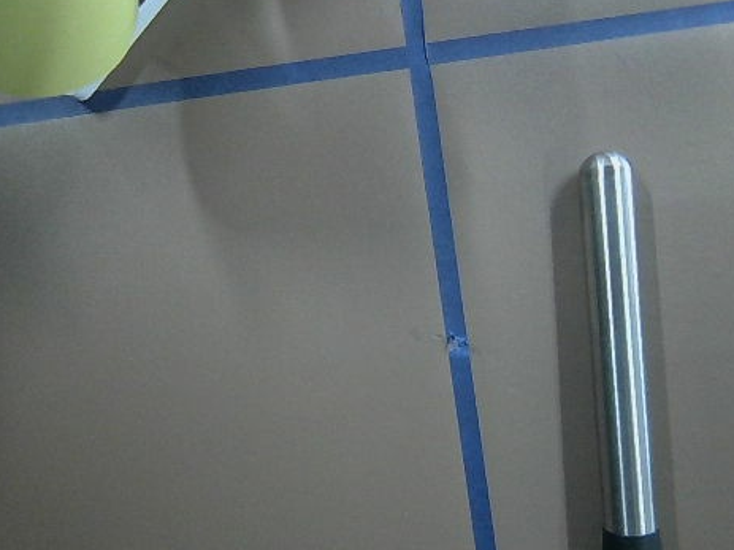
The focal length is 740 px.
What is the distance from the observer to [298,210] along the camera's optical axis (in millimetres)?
346

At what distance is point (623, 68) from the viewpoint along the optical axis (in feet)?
1.112

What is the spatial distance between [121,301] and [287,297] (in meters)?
0.078

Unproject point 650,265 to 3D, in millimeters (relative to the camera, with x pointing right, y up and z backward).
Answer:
(133, 5, -342)

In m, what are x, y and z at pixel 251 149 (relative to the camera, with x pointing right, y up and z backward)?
(-0.053, 0.057, -0.346)

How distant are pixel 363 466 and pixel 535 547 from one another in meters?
0.092

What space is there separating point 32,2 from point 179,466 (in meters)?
0.216

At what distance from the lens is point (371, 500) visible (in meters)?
0.350

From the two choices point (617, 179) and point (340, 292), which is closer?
point (617, 179)

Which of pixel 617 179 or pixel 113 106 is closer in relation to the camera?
pixel 617 179

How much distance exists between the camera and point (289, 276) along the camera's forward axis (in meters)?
0.348

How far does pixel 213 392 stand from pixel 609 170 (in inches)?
8.21

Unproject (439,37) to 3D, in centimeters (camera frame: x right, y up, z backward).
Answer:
(3.3, 10.8, -34.1)

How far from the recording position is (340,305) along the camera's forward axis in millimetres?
347

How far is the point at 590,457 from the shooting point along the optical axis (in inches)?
13.62

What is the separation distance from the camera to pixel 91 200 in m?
0.349

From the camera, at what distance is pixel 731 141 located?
1.110 ft

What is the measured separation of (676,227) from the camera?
1.118ft

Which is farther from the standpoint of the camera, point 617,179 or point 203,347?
point 203,347

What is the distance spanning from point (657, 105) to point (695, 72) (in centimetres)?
2.3

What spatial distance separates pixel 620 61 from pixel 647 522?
21.2 centimetres
